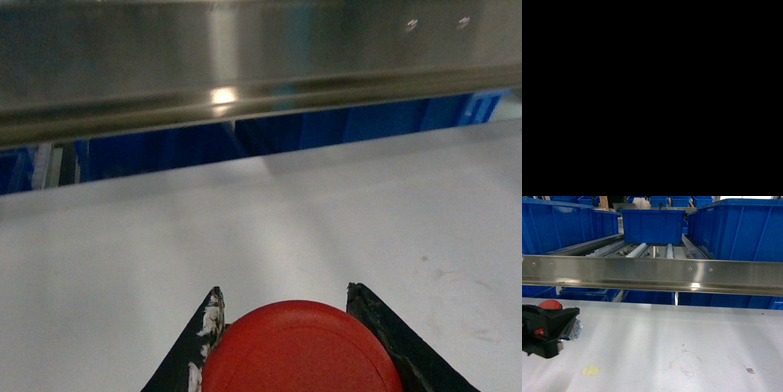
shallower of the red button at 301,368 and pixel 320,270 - The red button at 301,368.
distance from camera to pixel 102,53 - 0.274 metres.
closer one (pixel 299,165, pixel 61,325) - Pixel 61,325.
